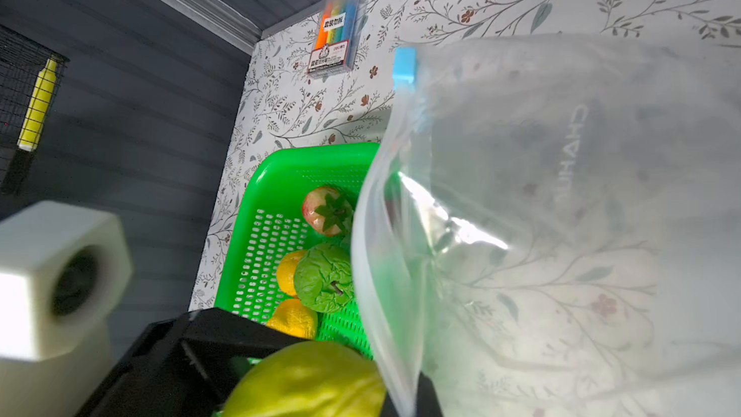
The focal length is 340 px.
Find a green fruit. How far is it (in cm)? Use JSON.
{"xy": [321, 280], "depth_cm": 34.8}
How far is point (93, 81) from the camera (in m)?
0.57
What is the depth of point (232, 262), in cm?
40.3
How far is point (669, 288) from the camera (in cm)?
22.5
